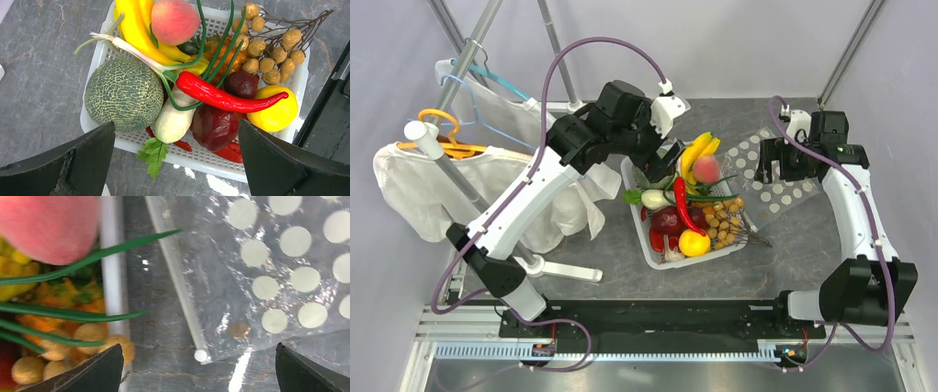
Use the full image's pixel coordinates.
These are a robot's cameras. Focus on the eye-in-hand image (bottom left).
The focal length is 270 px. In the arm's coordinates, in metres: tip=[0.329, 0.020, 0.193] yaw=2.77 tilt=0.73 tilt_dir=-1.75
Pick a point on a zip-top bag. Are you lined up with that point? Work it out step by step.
Zip-top bag: pixel (307, 252)
Spot straight below the gripper: (224, 311)
Gap right in the image ≈ 0.092 m
Gap up in the image ≈ 0.068 m
Image right, in the arm's axes = (cos(yaw), sin(yaw)) = (cos(2.77), sin(2.77)) = (-0.932, 0.363)
Image up, in the arm's axes = (-sin(yaw), cos(yaw)) = (-0.363, -0.932)
Move = gap right · image right + gap up · image up = 0.092 · (-0.932, 0.363) + 0.068 · (-0.363, -0.932) = (-0.110, -0.030) m
New position = tip + move = (0.329, 0.020) + (-0.110, -0.030) = (0.219, -0.010) m
Distance to move = √((-0.110)² + (-0.030)²) = 0.114 m
Lined up (within 0.02 m)? 0.114 ≥ 0.02, so no
